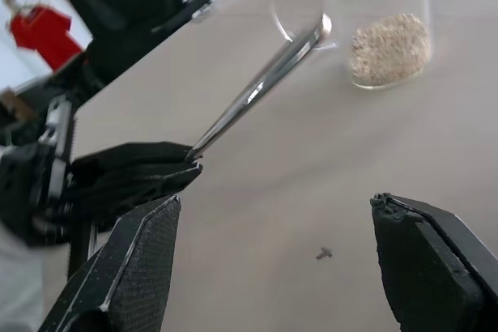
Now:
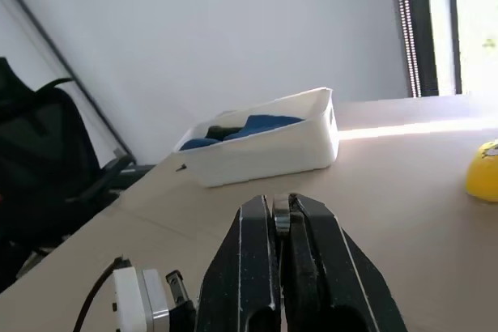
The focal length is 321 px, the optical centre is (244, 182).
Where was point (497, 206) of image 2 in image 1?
out of view
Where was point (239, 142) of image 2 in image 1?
out of view
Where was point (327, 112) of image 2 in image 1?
out of view
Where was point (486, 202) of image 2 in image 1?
out of view
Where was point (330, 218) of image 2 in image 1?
on the gripper
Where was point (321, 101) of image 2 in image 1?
out of view
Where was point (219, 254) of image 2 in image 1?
on the gripper
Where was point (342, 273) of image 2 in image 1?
on the gripper
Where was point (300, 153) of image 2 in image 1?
out of view
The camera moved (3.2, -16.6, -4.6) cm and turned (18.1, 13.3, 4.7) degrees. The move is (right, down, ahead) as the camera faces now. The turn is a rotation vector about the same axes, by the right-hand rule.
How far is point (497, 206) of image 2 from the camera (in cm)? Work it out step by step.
Match in image 1: out of view, so can't triangulate
Depth by eye ~ 28.7 cm
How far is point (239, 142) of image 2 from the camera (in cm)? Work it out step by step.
Match in image 1: out of view, so can't triangulate
Depth by eye ~ 47.6 cm
